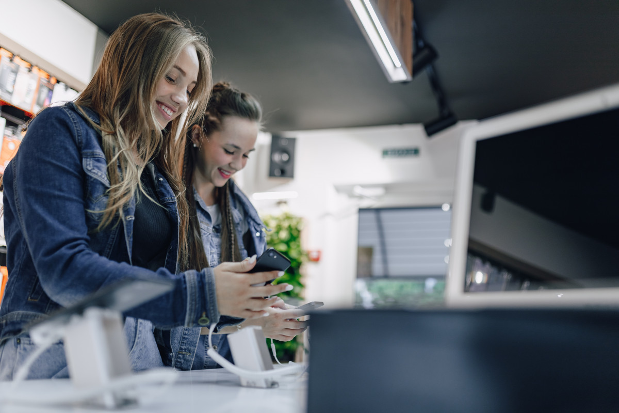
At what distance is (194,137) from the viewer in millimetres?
1866

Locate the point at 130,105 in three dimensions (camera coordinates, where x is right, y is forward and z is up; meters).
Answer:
(-0.38, 1.04, 0.21)

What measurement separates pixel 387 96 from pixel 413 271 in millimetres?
1669

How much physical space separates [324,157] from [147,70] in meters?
3.95

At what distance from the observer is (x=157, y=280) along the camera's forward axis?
52 centimetres

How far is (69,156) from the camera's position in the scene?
0.83 meters

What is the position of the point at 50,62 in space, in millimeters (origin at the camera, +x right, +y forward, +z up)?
(-1499, 2855, 834)

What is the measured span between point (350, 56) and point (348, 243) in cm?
200

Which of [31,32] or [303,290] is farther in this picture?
[303,290]

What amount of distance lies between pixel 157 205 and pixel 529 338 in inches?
30.8

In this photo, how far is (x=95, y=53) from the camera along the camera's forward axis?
3281 millimetres

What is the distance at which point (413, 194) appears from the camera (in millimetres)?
4941

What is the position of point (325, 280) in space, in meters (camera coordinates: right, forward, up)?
(0.16, 4.76, -0.71)

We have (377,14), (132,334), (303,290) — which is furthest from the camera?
(303,290)

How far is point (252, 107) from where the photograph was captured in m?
1.93

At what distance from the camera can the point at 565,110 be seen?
0.74 m

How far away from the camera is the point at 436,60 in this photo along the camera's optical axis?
3.65 meters

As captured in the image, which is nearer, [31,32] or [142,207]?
[142,207]

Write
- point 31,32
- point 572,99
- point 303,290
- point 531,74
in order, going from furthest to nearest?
point 303,290 > point 531,74 > point 31,32 > point 572,99

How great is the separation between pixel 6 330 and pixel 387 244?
4.27m

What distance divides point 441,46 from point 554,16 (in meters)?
0.73

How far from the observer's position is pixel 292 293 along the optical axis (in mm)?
4461

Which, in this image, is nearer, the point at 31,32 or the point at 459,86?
the point at 31,32
